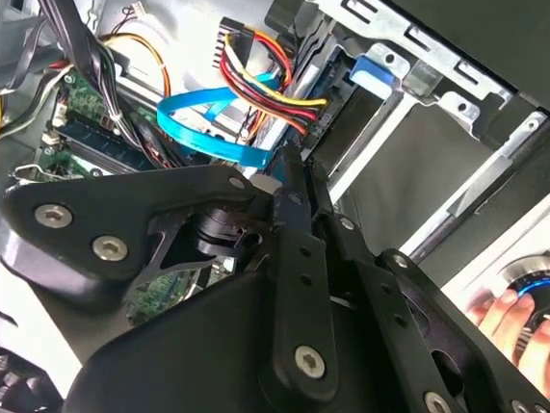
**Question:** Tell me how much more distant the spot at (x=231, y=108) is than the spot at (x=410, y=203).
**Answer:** I'd say 7.9 centimetres.

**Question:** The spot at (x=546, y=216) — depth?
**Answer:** Its depth is about 35.9 centimetres.

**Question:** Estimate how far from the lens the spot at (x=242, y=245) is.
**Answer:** Estimated at 11.1 centimetres.

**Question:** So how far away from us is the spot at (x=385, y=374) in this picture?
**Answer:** Depth: 7.3 centimetres.

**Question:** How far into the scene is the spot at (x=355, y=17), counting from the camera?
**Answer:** I'd estimate 12.5 centimetres.

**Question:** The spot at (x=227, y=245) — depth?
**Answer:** It's about 10.9 centimetres away.

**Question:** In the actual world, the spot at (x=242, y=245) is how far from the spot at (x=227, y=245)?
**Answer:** It comes to 0.4 centimetres.

